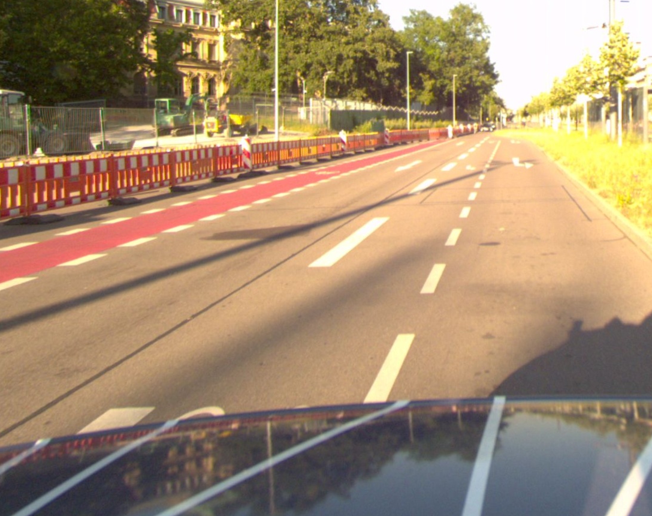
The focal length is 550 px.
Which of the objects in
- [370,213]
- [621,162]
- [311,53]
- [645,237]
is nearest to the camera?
[645,237]

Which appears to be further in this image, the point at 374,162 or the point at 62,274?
the point at 374,162

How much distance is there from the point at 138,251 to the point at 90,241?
1617 mm

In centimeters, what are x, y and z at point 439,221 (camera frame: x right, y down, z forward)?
(192, -55, 935)

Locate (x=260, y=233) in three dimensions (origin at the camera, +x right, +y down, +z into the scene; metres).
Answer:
(-0.93, -0.43, 9.76)

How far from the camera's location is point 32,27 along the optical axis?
44.1 m

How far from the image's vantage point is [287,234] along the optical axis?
9362 millimetres

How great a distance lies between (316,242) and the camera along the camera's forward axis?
859 centimetres

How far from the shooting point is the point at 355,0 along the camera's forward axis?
232ft

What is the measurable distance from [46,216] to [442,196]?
7.51 meters

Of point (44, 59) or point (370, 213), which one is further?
point (44, 59)

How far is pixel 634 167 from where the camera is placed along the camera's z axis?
12.9 metres

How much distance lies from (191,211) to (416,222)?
5.58 metres

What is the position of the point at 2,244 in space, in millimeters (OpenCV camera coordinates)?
(-4825, -394, 10870)

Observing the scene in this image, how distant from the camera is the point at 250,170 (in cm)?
1919

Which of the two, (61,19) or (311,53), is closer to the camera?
(61,19)

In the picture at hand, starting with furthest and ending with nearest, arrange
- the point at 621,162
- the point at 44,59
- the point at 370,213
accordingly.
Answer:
1. the point at 44,59
2. the point at 621,162
3. the point at 370,213

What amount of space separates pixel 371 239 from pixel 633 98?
2038cm

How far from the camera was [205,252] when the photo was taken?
862 centimetres

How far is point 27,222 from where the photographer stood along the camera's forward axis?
12.1 m

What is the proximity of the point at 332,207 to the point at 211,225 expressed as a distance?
2.30 meters

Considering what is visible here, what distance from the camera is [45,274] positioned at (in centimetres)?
830

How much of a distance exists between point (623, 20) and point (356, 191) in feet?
45.1
